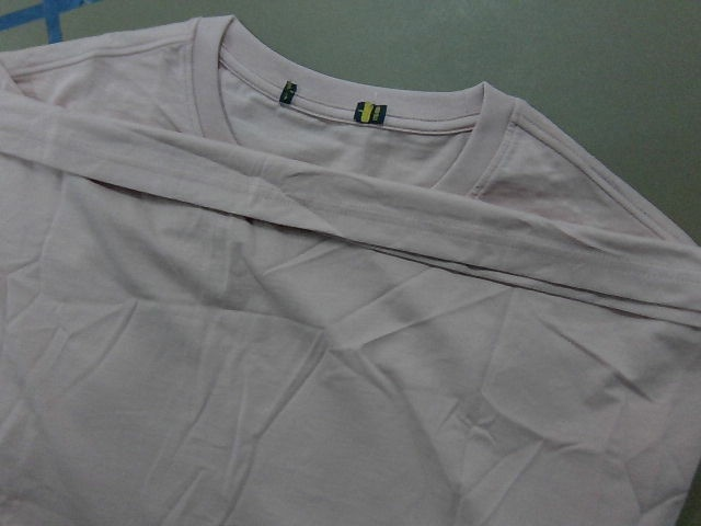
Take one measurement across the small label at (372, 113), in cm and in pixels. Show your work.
Actual span ≈ 1.7 cm
Opposite edges: (355, 109), (384, 116)
Span in pixels = √((384 - 355)² + (116 - 109)²) = 30 px
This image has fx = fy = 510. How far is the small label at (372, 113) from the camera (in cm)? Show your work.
Distance from the camera = focal length × actual span / span in pixels = 510 × 1.7 / 30 = 28.9 cm
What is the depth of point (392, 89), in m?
0.286
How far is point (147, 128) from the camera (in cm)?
30.5
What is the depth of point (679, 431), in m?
0.255
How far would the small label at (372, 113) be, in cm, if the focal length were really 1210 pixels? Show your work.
Distance from the camera = focal length × actual span / span in pixels = 1210 × 1.7 / 30 = 68.6 cm
